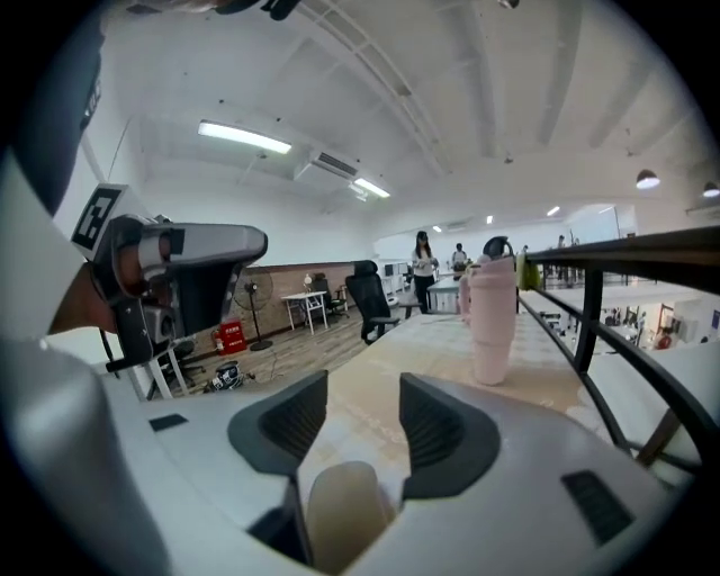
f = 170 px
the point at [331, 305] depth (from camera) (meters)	3.90
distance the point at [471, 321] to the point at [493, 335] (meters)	0.06
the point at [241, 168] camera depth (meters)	2.38
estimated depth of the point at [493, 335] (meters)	0.26
